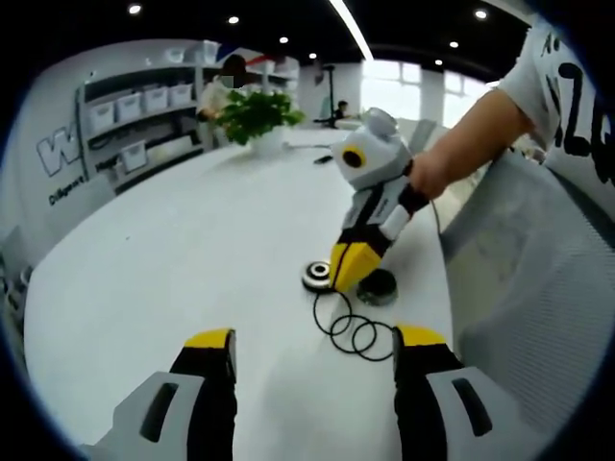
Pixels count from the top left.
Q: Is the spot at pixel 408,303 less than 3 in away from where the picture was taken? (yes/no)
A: No.
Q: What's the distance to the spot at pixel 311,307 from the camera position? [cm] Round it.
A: Roughly 20 cm from the viewpoint.
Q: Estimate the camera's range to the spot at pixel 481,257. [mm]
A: Estimated at 206 mm.
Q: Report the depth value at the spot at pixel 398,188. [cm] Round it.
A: Its depth is about 19 cm.
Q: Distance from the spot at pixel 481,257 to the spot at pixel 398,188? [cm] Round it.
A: Estimated: 16 cm.
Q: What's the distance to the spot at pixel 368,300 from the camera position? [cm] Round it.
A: Approximately 20 cm.
